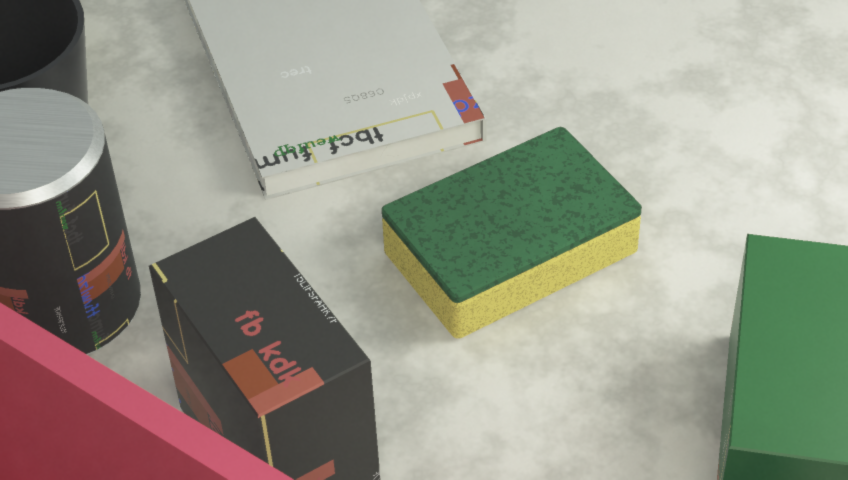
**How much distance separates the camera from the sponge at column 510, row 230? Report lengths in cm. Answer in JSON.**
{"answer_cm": 76.7}

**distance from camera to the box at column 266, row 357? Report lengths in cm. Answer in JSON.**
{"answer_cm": 63.6}

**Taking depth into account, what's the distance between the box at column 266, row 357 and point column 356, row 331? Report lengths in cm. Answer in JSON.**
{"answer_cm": 13.7}

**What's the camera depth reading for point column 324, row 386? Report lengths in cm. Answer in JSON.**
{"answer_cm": 62.8}

